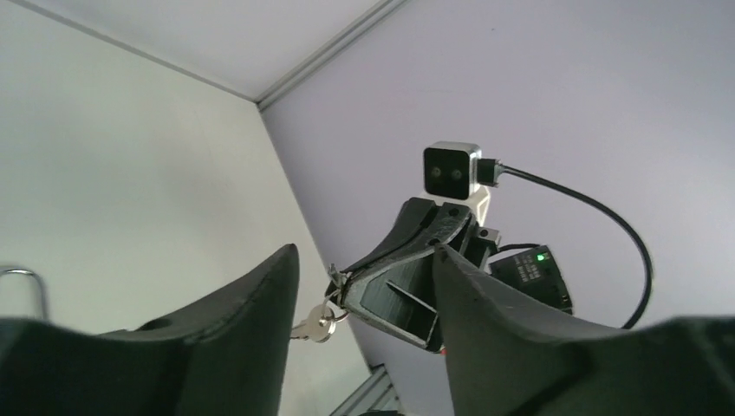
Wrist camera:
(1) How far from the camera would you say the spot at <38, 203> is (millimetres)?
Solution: The spot at <38, 203> sits about 406 millimetres away.
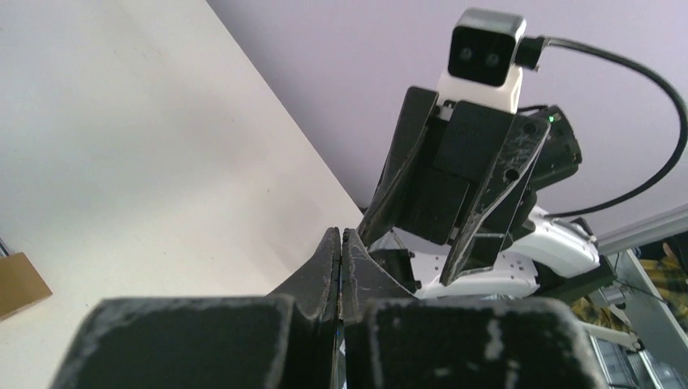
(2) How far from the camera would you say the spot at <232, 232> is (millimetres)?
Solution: The spot at <232, 232> sits about 488 millimetres away.
